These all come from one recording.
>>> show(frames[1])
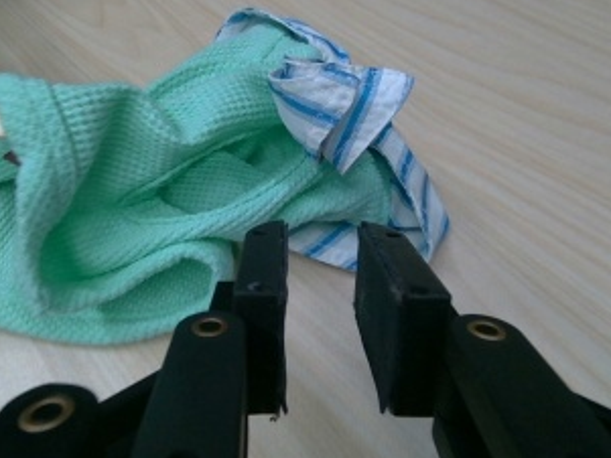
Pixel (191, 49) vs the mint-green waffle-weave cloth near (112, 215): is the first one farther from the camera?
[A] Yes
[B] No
[A] Yes
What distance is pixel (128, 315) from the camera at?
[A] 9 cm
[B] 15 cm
[B] 15 cm
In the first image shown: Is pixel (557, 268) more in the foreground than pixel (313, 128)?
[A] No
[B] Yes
[A] No
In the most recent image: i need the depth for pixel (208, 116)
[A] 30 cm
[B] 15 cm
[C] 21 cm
[B] 15 cm
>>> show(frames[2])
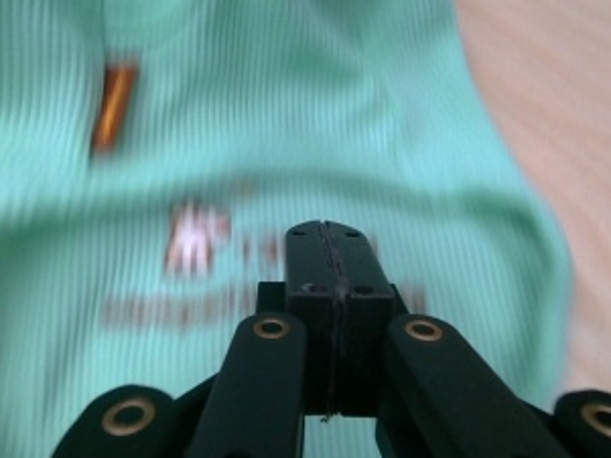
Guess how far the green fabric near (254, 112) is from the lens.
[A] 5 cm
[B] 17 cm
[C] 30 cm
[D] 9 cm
[B] 17 cm
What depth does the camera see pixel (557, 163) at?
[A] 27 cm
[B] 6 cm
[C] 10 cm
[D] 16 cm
[D] 16 cm
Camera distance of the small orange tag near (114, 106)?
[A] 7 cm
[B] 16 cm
[B] 16 cm
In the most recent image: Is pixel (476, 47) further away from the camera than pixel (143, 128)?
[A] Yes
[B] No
[A] Yes
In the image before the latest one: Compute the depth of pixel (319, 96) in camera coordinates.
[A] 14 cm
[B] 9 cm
[A] 14 cm
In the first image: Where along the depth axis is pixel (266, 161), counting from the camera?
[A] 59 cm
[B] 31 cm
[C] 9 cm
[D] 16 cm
[D] 16 cm
